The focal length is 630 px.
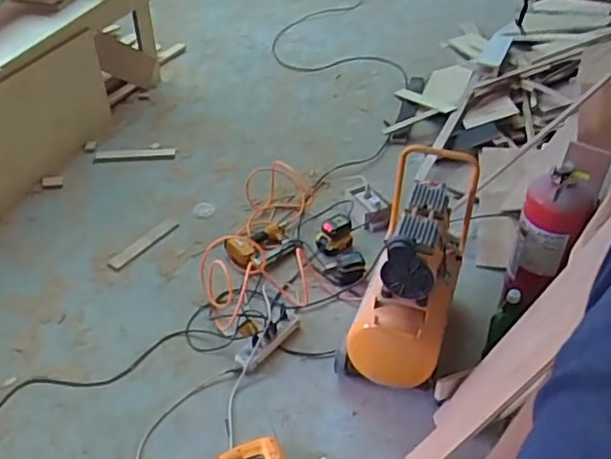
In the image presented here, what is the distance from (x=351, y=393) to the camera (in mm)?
1732

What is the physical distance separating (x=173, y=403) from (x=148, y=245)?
2.023ft

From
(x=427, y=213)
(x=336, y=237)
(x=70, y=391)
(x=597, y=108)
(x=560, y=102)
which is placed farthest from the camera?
(x=560, y=102)

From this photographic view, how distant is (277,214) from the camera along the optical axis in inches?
90.93

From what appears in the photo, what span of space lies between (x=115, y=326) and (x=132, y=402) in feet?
0.983

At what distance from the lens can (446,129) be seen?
2.630 meters

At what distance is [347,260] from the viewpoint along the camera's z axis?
2076 mm

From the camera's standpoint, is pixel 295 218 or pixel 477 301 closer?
pixel 477 301

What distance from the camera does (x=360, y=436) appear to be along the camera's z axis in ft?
5.300

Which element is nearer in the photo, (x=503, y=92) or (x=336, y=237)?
(x=336, y=237)

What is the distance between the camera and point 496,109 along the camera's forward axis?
268.6 cm

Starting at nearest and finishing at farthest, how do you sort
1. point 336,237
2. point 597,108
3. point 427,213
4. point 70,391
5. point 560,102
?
point 427,213
point 70,391
point 597,108
point 336,237
point 560,102

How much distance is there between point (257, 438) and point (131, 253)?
0.802 m

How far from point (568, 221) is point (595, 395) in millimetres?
1385

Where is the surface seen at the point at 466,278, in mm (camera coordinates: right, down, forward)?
(520, 157, 2044)

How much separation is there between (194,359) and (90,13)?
5.013ft

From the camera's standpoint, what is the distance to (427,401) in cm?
168.3

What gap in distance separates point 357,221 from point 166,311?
71.0 centimetres

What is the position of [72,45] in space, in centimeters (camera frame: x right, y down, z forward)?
(-90.7, -71.6, 246.2)

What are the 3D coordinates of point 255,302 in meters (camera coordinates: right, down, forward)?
(-0.152, 0.222, 1.935)

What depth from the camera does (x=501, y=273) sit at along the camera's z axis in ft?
6.718

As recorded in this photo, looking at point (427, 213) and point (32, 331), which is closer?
point (427, 213)

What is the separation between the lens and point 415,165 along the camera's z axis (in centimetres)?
240.6
